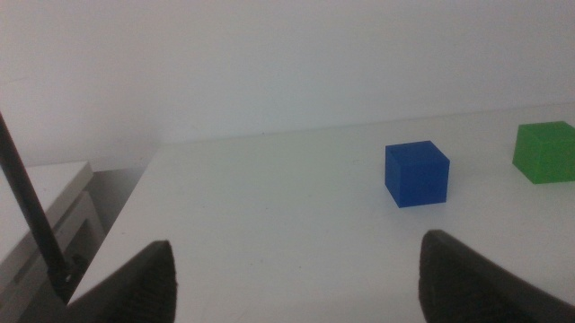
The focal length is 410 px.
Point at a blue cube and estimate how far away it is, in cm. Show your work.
Pixel: (418, 173)
Edge pixels: (385, 177), (448, 170)
Span in the image = √((448 − 385)² + (177 − 170)²) = 63 px
Actual span ≈ 6.9 cm
Distance from the camera = focal length × actual span / span in the image = 410 × 6.9 / 63 = 44.9 cm
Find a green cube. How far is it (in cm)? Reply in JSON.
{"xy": [545, 152], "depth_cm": 43.9}
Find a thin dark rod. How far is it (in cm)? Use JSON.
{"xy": [31, 211], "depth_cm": 43.2}
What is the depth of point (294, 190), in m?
0.495
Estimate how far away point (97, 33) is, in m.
0.576
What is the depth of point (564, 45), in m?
0.595
